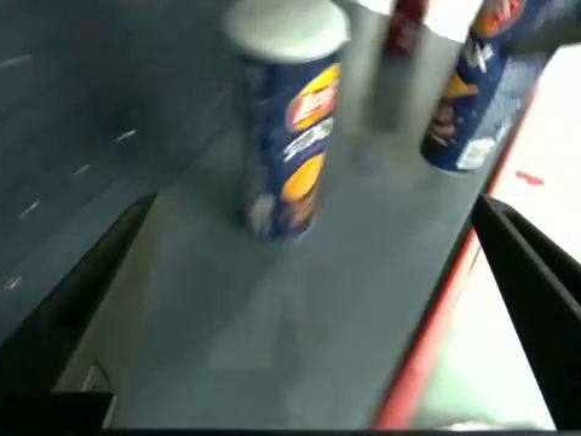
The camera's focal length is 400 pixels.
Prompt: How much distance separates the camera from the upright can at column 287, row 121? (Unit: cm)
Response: Roughly 26.3 centimetres.

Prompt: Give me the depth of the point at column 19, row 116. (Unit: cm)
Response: The camera is 25.6 centimetres from the point at column 19, row 116.

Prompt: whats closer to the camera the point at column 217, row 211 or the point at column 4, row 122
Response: The point at column 4, row 122 is nearer.

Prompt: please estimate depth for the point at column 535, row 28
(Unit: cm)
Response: Looks like 28.7 centimetres.

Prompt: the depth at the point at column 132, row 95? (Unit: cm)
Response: About 32.7 centimetres from the camera.

